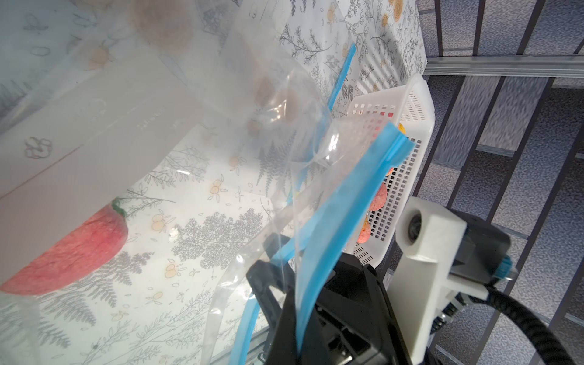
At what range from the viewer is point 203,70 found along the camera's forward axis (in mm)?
183

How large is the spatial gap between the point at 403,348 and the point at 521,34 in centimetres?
73.1

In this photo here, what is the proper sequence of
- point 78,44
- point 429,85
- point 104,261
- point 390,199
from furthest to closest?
point 429,85, point 390,199, point 104,261, point 78,44

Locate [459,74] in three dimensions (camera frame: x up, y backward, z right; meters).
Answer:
(0.309, -0.631, 0.507)

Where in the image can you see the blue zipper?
(353, 201)

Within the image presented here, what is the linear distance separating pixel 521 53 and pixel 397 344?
2.560 ft

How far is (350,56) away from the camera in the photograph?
33.1 centimetres

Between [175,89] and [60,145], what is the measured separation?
3.27 inches

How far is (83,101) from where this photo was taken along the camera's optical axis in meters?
0.14

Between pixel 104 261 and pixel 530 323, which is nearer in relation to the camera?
pixel 530 323

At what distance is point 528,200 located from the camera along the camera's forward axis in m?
0.51

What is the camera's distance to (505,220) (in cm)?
52.7

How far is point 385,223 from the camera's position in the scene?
1.702 feet

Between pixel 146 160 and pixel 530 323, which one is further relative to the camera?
pixel 146 160

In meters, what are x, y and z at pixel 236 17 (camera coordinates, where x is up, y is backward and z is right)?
(0.142, -0.190, -0.054)

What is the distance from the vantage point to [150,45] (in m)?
0.15

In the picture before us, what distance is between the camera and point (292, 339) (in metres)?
0.07

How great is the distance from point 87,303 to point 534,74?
37.19 inches
